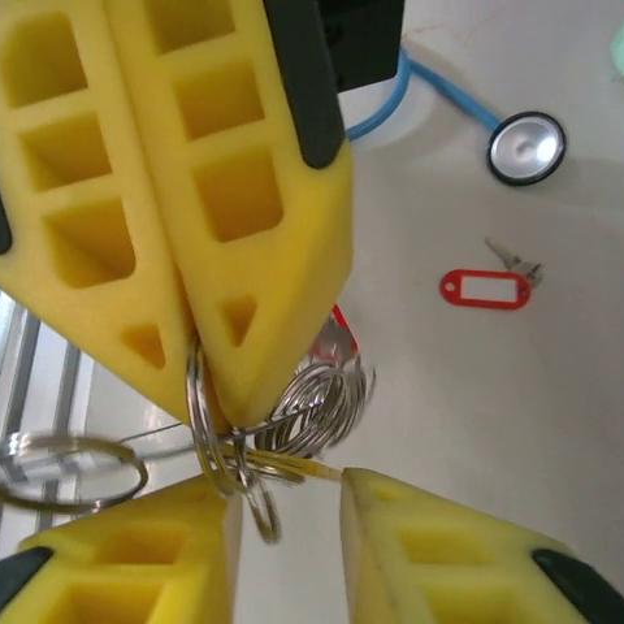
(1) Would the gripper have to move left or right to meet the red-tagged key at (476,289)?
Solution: right
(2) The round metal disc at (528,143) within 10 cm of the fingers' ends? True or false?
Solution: false
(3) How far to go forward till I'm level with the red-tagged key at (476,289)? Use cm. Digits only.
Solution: 19.8
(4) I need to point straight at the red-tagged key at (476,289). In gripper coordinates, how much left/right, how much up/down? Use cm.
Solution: right 10.6, then down 4.7
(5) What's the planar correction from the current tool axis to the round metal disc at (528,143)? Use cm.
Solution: right 14.6, then up 2.4
